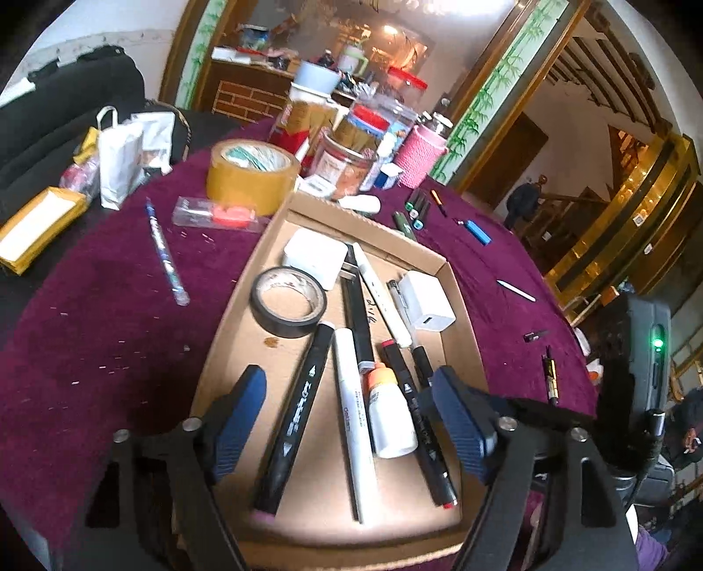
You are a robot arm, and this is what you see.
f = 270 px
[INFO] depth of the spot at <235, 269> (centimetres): 21.4
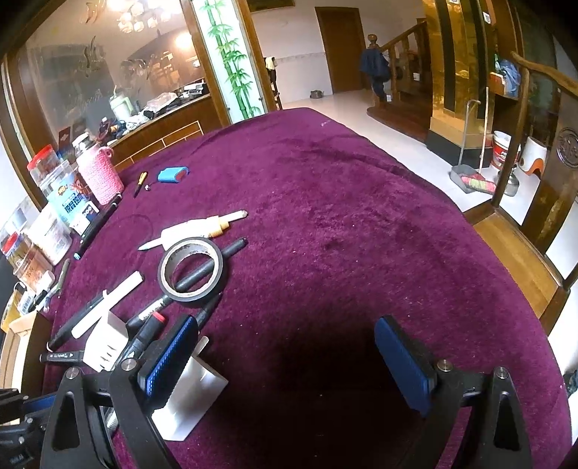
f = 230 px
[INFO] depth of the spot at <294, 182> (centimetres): 27.2
